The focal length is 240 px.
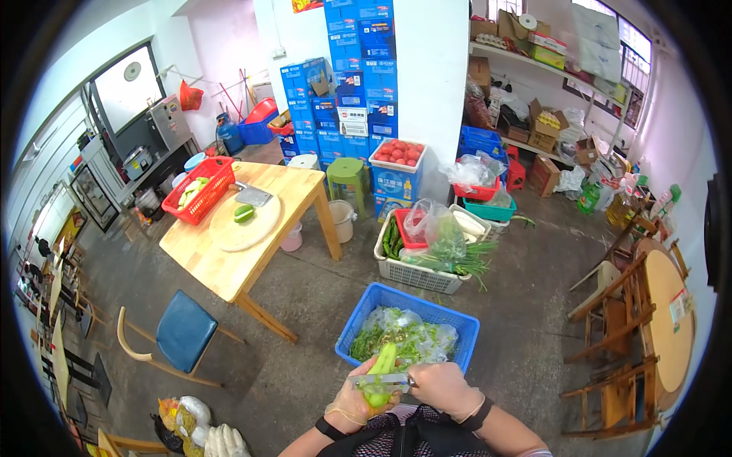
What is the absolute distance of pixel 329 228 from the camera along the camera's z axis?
1296mm

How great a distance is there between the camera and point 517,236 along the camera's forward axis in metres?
1.651

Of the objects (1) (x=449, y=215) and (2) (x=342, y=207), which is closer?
(1) (x=449, y=215)

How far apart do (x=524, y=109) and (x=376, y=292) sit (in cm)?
234.1

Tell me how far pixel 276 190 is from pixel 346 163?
64.8 cm

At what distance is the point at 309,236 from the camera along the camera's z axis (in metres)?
1.659

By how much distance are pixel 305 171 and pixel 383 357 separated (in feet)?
3.077

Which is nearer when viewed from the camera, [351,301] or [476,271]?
[476,271]

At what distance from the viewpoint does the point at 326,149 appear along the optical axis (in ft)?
5.372

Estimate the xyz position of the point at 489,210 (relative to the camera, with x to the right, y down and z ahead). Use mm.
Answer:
(797, -148, 1373)

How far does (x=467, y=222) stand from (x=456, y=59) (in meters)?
0.942

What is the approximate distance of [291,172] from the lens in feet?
3.600

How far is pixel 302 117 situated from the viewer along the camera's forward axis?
4.706 feet

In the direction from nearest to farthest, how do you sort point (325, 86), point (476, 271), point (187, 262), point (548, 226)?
1. point (187, 262)
2. point (476, 271)
3. point (325, 86)
4. point (548, 226)

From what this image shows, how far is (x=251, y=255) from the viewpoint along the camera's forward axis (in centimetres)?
78.2

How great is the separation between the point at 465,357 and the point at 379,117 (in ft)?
4.691

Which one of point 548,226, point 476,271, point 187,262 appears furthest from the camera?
point 548,226

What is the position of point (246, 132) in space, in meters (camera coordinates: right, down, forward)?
(-1.265, -1.053, 2.071)

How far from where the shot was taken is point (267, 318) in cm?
89.8

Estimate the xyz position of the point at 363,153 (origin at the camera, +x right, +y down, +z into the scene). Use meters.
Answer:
(-0.023, -0.554, 1.573)

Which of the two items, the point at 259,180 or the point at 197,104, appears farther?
the point at 197,104

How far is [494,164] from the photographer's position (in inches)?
51.77

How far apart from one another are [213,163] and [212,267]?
0.592 metres
